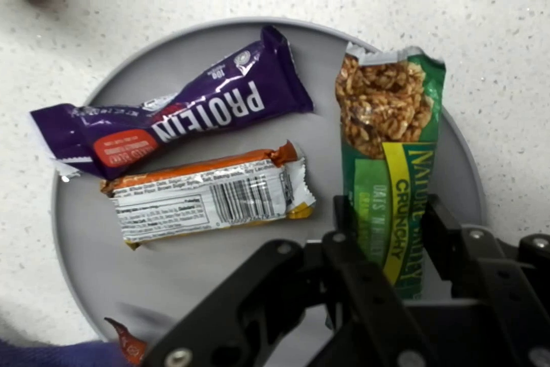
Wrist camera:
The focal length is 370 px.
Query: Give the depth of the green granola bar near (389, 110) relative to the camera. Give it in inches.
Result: 5.6 in
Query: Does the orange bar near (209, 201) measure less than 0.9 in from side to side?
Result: No
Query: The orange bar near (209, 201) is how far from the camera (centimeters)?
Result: 20.7 cm
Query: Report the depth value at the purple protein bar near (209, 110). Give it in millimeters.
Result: 192 mm
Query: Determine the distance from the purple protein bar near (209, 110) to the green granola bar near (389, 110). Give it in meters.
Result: 0.098 m
